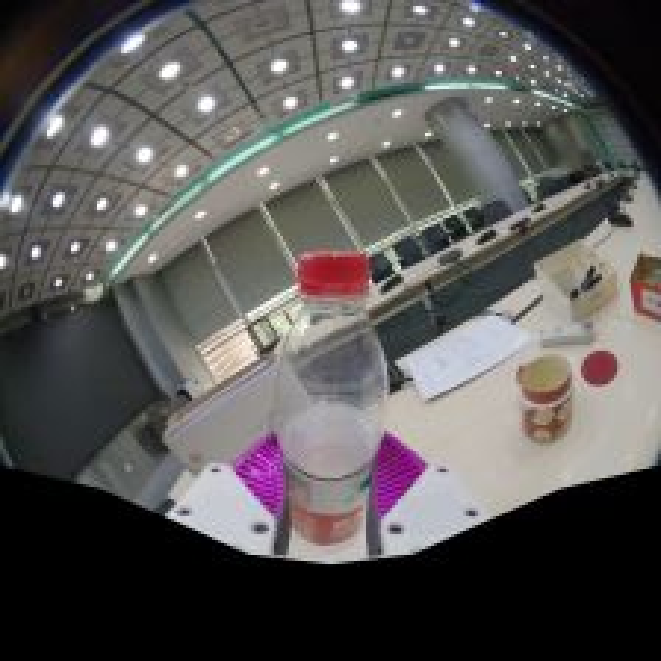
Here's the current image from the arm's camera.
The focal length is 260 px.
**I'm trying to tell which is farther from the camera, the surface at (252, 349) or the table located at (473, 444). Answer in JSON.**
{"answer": "surface at (252, 349)"}

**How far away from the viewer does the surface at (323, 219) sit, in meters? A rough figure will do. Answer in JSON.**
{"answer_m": 4.90}

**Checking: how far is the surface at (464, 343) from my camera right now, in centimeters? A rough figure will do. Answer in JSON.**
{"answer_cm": 59}

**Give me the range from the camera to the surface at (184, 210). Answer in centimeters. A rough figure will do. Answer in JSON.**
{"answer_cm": 296}

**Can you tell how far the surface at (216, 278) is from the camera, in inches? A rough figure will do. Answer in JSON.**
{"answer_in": 189}

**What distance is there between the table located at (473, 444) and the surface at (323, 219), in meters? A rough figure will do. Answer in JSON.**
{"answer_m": 5.18}

